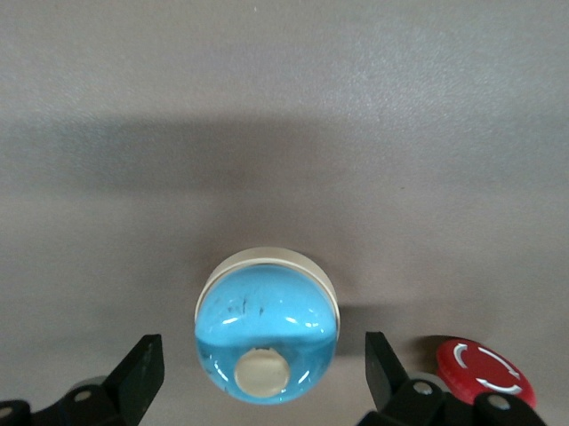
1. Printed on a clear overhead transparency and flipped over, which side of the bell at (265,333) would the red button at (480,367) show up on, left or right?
Left.
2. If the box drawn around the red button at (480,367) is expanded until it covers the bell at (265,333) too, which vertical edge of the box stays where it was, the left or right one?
Right.
